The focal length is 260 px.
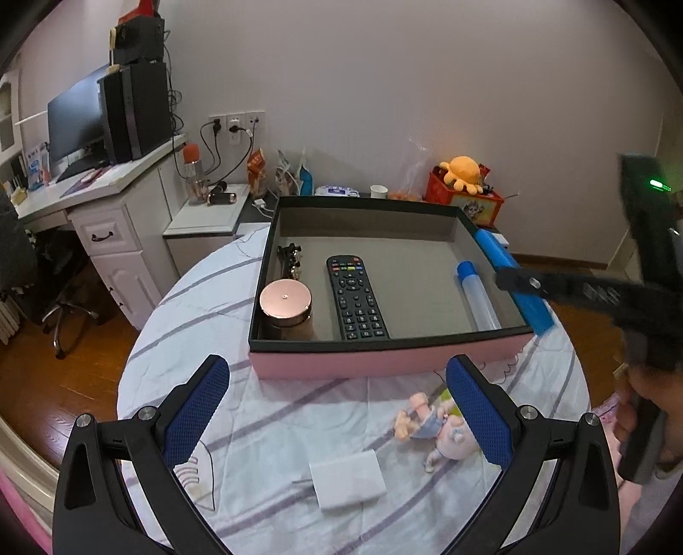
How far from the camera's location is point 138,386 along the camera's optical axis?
0.187 meters

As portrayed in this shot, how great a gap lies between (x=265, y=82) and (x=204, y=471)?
1.171m

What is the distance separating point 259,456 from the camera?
166 millimetres

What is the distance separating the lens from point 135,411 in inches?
6.60

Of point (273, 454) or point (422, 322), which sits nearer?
point (273, 454)

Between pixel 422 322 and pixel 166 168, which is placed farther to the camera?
pixel 166 168

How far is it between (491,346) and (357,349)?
135 millimetres

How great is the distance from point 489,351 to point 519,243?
168.4 centimetres

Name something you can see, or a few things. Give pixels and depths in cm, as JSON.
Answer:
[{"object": "box", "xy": [384, 354], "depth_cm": 20.2}, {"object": "doll", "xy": [444, 431], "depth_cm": 16.5}, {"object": "worktop", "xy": [278, 410], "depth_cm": 19.8}, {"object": "remote", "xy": [357, 297], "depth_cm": 27.1}]

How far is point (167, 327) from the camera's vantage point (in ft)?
0.793

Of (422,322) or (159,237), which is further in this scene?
(159,237)

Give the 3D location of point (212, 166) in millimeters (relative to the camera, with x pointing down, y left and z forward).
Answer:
(-518, 556, 1020)

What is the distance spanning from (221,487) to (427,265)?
0.346 m

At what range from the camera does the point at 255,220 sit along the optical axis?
966mm

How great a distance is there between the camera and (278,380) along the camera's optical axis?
21.8 cm

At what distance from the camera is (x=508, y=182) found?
115.9cm

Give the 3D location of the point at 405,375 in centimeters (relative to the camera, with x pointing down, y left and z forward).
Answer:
(8.9, -6.6, 23.0)

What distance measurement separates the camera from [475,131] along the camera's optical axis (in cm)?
97.4
